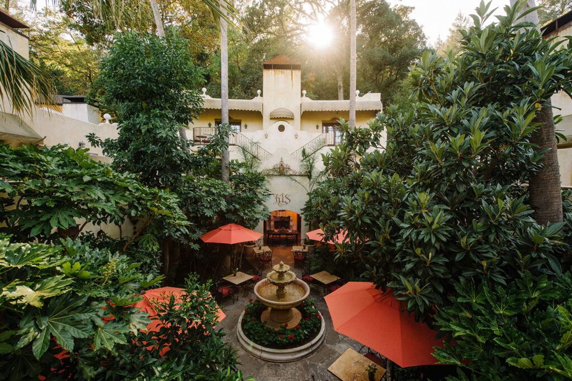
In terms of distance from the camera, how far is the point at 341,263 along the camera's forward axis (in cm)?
984

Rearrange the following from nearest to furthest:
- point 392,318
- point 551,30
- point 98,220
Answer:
1. point 392,318
2. point 98,220
3. point 551,30

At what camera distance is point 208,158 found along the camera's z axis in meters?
7.81

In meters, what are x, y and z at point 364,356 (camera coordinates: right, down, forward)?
(1.74, 3.68, 5.43)

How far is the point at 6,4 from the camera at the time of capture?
11.0ft

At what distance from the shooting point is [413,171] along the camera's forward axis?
3.75 meters

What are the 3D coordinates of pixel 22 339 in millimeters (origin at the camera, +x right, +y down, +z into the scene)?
(-1788, 1010, 1655)

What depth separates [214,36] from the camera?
1709 centimetres

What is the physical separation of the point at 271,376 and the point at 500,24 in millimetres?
7746

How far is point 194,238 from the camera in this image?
25.2 feet

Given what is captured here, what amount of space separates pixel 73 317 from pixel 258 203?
8.98 meters

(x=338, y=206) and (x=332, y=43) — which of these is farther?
(x=332, y=43)

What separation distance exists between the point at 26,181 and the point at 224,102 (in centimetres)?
818

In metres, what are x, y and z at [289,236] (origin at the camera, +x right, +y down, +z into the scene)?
(0.20, 3.03, 16.17)

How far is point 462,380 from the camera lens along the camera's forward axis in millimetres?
2441

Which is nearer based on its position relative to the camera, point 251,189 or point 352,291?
point 352,291

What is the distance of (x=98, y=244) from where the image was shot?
200 inches

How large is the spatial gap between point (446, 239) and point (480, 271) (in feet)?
1.78

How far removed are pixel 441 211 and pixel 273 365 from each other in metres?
5.50

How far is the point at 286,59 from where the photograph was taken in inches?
661

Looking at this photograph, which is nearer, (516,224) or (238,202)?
(516,224)

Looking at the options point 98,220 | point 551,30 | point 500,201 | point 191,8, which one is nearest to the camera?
point 500,201

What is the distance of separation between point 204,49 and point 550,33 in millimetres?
19442
